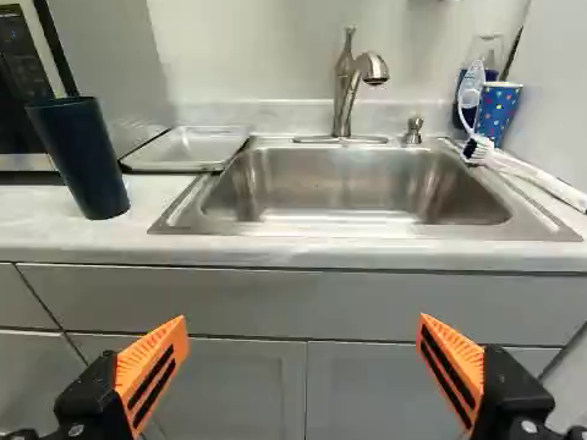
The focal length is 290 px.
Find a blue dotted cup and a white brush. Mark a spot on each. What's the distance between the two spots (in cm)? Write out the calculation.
Blue dotted cup: at (499, 102), depth ≈ 67.0 cm
White brush: at (479, 150), depth ≈ 61.0 cm
Offset across the image ≈ 16.3 cm
Depth offset = 67.0 - 61.0 = 6.0 cm
Straight-line distance = √(offset across the image² + depth offset²) = √(16.3² + 6.0²) = 17.4 cm
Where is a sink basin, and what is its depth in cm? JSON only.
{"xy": [281, 190], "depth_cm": 82.8}
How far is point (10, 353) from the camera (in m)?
0.555
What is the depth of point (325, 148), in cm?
77.3
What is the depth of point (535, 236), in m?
0.415
